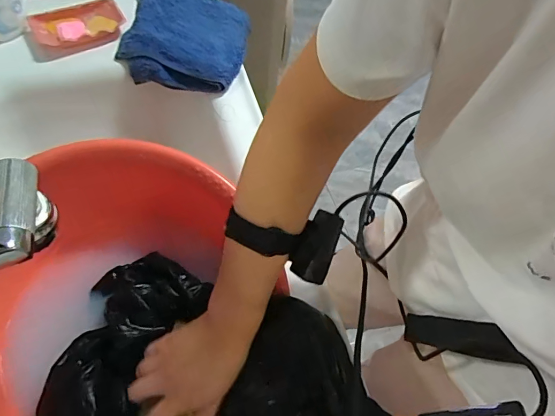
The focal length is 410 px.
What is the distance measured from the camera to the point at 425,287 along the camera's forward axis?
0.448 meters

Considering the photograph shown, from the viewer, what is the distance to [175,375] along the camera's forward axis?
406mm

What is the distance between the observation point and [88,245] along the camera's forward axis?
0.492 meters

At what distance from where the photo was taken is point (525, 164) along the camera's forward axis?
24.4 cm

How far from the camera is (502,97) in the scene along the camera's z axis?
0.232 metres

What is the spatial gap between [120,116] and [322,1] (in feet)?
7.071

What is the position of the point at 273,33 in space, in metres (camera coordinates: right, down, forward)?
(-0.010, -0.410, 0.971)

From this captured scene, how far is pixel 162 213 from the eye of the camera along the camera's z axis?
51.9 centimetres

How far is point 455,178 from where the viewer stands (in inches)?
11.94

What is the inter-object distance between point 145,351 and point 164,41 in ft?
1.411

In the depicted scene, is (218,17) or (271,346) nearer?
(271,346)

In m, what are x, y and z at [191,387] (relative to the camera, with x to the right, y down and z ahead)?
(-0.085, 0.176, 0.400)

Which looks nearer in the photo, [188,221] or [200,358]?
[200,358]

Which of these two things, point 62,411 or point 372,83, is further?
point 62,411

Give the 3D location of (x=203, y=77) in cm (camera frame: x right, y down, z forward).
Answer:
(-10.8, -19.1, 60.2)

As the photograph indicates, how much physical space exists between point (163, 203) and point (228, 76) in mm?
219

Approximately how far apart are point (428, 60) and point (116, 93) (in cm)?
50.7

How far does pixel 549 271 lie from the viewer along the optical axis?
0.885 ft

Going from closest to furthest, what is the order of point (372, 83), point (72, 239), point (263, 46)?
point (372, 83)
point (72, 239)
point (263, 46)

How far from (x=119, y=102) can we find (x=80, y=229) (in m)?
0.234

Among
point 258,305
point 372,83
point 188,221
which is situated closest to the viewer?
point 372,83

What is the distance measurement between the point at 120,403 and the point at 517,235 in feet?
1.292

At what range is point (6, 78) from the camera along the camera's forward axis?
573 mm
